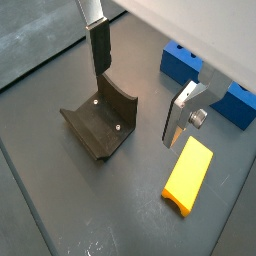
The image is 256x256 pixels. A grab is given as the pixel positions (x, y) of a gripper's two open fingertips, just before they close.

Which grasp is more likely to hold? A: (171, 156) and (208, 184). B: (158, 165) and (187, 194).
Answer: A

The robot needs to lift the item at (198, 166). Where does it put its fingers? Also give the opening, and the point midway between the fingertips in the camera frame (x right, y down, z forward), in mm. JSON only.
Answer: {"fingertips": [[169, 162], [203, 192]], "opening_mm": 71, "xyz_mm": [114, 68, 290]}

